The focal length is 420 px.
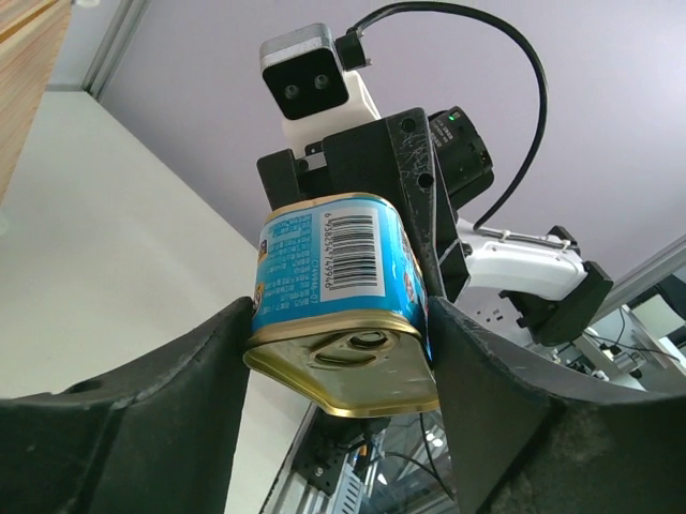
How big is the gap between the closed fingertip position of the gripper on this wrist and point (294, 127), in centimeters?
13.9

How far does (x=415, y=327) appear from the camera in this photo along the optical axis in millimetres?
123

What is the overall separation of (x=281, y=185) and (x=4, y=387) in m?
0.379

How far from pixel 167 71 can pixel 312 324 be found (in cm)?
88.7

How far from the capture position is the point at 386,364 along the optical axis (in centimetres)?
13.6

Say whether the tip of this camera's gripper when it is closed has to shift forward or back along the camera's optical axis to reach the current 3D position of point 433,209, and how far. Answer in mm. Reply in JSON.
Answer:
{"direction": "forward", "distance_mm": 53}

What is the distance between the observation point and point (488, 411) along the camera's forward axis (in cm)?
8.6

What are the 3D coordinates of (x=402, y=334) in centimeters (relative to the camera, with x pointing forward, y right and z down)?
(11.8, 1.6, 2.2)

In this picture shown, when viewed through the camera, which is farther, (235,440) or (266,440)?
(266,440)

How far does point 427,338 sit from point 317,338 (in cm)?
3.9

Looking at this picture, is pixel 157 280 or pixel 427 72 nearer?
pixel 157 280

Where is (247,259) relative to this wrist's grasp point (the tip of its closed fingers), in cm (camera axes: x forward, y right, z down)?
(66.6, -19.1, -1.5)

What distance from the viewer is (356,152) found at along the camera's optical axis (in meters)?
0.234

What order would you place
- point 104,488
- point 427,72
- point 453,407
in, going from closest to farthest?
1. point 104,488
2. point 453,407
3. point 427,72

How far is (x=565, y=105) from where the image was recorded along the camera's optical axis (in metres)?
0.704

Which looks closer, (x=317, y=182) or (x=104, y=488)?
(x=104, y=488)

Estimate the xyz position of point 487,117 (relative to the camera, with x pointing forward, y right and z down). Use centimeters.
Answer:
(73.2, 24.9, -24.8)

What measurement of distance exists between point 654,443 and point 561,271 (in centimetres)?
45.4

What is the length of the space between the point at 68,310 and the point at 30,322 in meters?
0.043

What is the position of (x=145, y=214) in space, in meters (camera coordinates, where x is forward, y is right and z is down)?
(0.703, -0.341, -0.073)

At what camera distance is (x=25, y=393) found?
408 millimetres

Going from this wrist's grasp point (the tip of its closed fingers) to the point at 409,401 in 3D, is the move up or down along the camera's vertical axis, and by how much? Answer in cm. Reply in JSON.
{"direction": "down", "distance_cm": 4.0}

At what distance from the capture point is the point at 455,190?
0.318 meters

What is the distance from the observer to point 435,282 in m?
0.180

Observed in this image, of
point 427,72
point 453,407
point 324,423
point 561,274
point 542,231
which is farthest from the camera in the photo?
point 542,231

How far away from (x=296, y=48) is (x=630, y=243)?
0.767 meters

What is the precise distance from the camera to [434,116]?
31.5 centimetres
